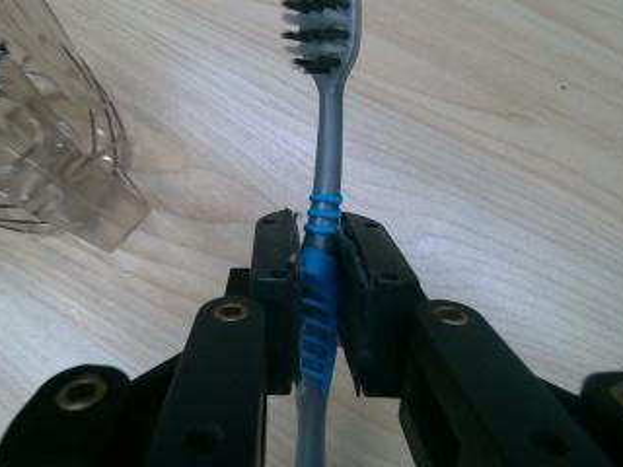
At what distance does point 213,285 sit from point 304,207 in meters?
0.050

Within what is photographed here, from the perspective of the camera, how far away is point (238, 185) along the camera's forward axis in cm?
18.0

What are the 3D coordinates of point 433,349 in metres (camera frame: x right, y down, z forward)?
(0.019, 0.018, 0.067)

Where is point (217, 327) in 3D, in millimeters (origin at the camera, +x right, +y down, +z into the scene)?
(-16, 16, 69)

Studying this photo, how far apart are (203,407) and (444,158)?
0.162m

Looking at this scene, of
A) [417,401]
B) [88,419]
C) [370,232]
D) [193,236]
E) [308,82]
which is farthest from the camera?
[308,82]

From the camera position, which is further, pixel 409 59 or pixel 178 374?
pixel 409 59

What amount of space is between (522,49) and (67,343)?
238 millimetres

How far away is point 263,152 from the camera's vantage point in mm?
185

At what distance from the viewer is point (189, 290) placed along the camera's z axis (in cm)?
16.8

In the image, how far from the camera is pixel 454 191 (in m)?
0.183

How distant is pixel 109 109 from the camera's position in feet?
0.613

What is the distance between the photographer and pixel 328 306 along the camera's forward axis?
0.097m

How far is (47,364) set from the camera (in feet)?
0.518

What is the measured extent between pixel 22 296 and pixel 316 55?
0.501 ft

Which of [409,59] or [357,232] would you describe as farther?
[409,59]

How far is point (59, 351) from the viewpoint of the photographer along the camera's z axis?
0.159 m

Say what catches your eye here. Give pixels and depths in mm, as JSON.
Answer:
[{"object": "toothbrush", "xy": [322, 209], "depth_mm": 97}]
